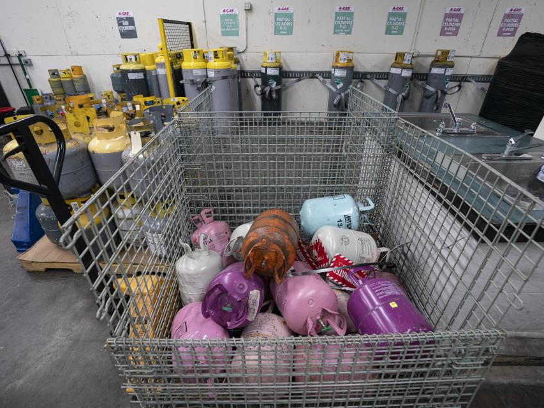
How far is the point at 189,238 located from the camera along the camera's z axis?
165 centimetres

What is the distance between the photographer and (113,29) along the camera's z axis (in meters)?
4.26

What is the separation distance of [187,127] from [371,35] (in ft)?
12.1

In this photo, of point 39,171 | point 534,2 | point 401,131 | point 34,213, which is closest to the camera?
point 39,171

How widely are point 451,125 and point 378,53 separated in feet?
7.67

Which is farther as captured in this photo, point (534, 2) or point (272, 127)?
point (534, 2)

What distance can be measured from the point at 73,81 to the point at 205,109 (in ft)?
12.0

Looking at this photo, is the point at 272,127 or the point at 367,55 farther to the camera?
the point at 367,55

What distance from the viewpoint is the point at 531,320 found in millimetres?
1344

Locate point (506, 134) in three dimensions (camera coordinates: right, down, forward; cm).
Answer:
(160, -47, 197)

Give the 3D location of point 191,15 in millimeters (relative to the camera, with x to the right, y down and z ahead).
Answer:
(-1156, -2705, 4047)

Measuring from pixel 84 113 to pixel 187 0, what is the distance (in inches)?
111

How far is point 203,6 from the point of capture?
396 centimetres

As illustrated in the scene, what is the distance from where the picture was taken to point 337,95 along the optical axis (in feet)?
13.0

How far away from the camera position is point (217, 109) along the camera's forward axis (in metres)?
3.77

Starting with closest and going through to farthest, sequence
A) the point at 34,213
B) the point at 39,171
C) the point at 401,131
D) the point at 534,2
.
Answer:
the point at 39,171
the point at 401,131
the point at 34,213
the point at 534,2

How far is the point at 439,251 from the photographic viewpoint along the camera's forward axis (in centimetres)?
115

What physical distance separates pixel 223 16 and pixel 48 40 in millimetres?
2883

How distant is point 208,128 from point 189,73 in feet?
7.82

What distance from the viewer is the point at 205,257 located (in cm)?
128

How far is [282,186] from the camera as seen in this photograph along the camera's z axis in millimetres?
1664

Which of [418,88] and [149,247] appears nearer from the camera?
[149,247]

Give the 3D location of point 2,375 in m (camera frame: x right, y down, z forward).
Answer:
(-1.38, 0.88, 1.43)
